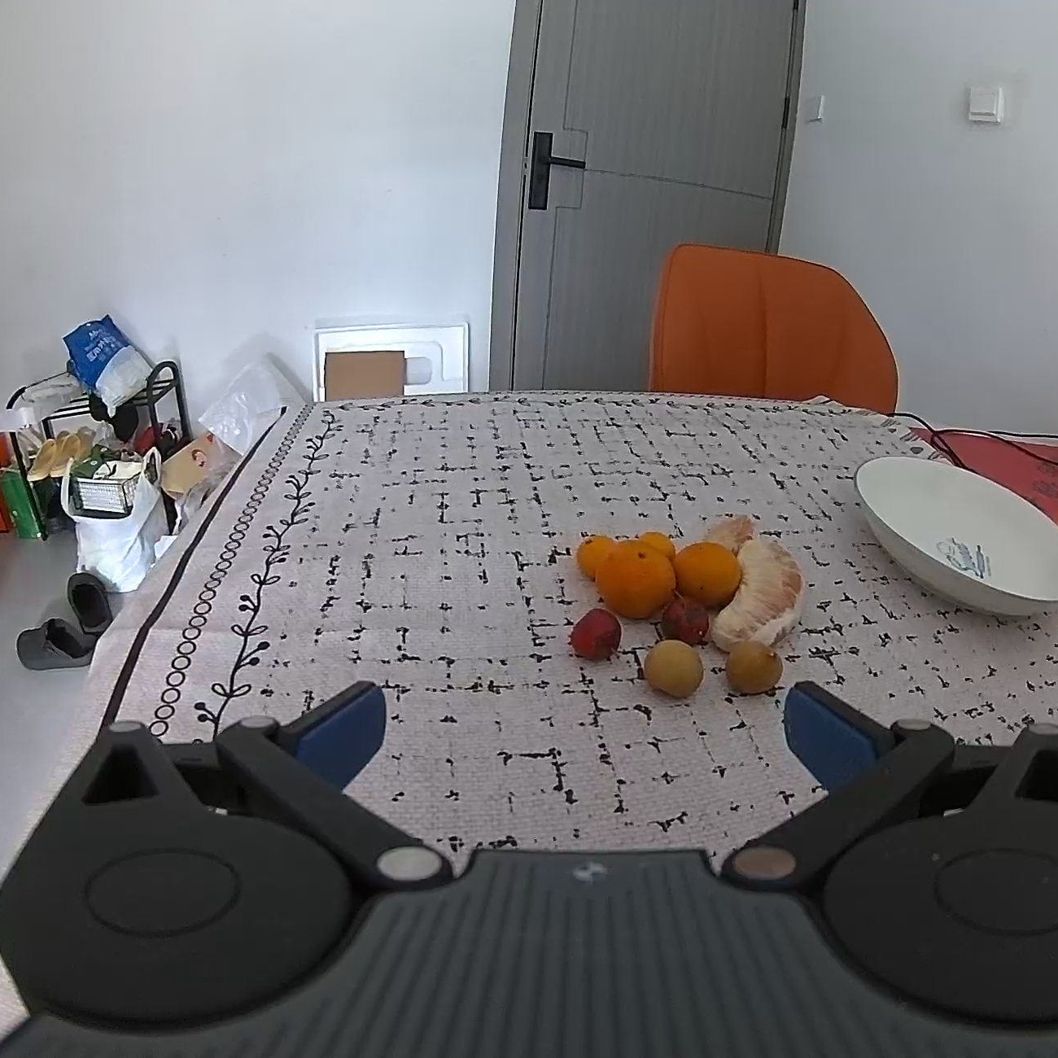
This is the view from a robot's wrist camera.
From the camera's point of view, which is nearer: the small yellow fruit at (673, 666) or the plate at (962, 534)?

small yellow fruit

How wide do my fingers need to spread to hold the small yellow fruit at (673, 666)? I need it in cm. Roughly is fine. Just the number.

3

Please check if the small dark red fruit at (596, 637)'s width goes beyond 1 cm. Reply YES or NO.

YES.

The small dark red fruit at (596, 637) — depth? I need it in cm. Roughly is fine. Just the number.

29

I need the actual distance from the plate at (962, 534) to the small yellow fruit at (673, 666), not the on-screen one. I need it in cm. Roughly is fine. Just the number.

32

